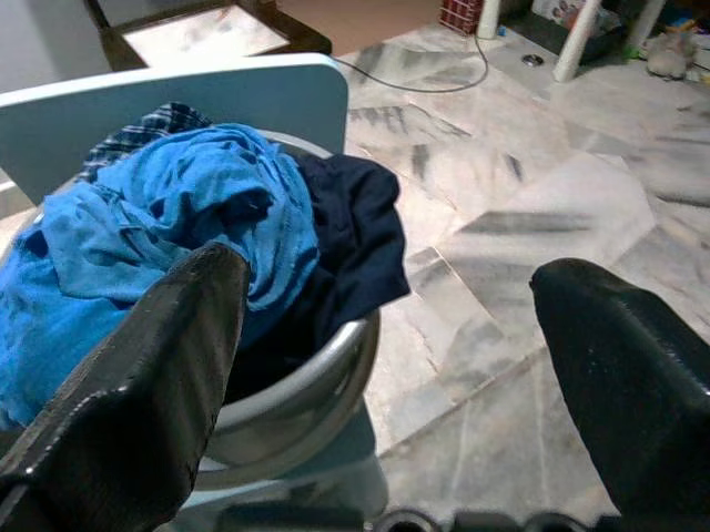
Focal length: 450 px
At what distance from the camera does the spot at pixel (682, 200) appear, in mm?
1259mm

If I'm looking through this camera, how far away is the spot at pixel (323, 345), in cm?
35.1cm

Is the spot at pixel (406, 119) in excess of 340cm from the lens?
no

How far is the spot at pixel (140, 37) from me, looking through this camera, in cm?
97.2cm

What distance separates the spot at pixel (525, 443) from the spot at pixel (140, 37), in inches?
45.7in

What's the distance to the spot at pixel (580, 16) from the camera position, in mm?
1488mm

